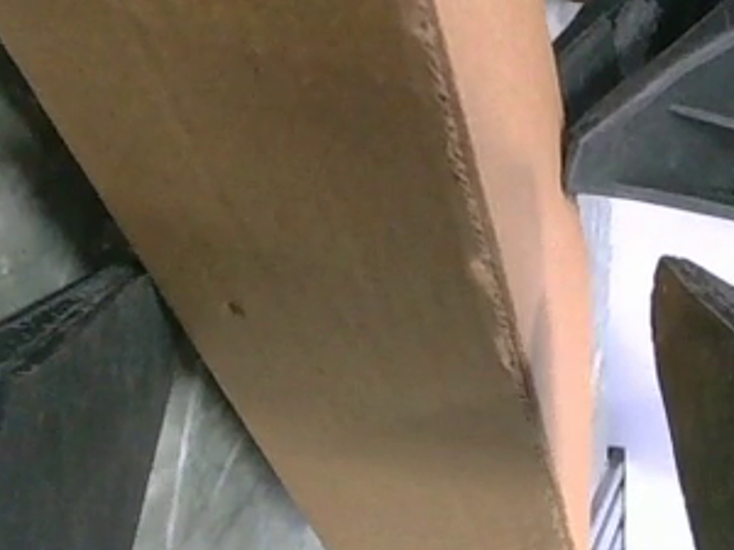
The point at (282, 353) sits 148 mm from the camera.
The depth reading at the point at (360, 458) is 166 mm.
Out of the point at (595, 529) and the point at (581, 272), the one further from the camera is the point at (595, 529).
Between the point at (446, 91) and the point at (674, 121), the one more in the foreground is the point at (446, 91).
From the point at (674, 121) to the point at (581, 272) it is 45 mm.
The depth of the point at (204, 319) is 147 mm.
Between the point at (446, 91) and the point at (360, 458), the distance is 82 mm.
